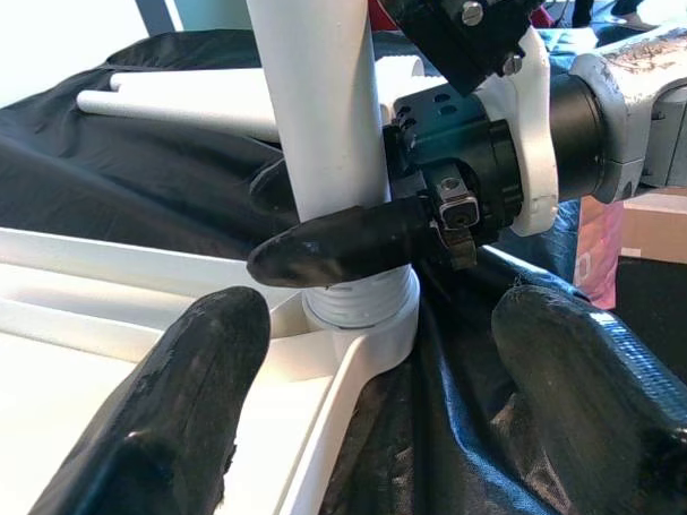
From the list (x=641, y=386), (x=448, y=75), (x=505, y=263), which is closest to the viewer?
(x=641, y=386)

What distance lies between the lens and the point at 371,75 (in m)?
0.160

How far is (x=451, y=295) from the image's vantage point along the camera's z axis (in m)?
0.249

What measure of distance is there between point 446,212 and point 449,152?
0.084 ft

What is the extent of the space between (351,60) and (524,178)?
0.071 meters

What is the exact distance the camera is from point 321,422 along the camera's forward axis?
16.4cm

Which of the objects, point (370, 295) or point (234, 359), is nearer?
point (234, 359)

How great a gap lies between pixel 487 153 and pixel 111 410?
0.141 meters

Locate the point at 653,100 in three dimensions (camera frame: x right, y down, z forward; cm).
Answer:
(10.6, -5.4, 15.5)

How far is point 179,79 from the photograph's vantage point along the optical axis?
0.433m

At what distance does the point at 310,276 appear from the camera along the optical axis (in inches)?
6.74

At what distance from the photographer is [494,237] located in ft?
0.576

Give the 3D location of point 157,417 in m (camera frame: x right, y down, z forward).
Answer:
(-0.024, 0.021, 0.061)

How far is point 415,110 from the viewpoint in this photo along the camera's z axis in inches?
7.06

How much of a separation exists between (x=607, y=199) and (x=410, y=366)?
4.38 inches

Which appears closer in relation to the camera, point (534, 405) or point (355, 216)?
point (534, 405)

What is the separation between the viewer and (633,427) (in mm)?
61

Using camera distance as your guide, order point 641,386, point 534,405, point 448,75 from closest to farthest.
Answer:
point 641,386 < point 534,405 < point 448,75

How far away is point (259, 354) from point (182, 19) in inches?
37.58

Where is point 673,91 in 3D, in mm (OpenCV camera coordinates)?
(113, -57, 155)

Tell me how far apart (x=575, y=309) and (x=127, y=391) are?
72 mm

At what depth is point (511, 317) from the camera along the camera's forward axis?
0.096 metres
